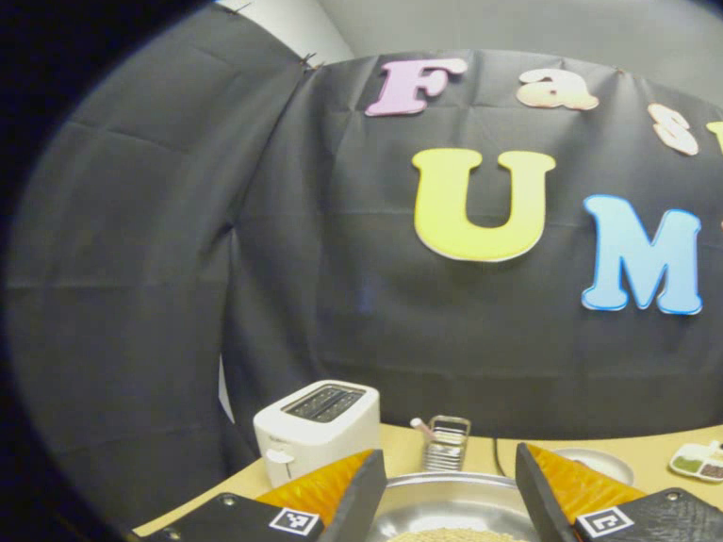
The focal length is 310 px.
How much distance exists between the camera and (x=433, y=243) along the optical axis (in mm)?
689

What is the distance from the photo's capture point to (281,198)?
0.83 m

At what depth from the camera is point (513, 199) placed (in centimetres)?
64.0

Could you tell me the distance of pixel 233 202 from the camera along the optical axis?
2.755ft

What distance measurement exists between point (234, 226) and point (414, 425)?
2.541ft

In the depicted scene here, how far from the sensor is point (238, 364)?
811 millimetres

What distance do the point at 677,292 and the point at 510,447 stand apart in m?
0.62

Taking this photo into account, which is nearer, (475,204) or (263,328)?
(475,204)

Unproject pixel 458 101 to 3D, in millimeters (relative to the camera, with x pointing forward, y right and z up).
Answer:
(769, 247, 610)

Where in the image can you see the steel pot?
[424, 496]

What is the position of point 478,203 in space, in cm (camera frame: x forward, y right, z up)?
(67.7, 27.3, 19.4)

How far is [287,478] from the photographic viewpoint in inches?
12.18

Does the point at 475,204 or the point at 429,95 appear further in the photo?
the point at 429,95

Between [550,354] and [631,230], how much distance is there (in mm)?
424

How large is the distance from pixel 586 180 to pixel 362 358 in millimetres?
778

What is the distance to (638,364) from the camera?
17.92 inches

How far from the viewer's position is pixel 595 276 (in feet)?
1.79
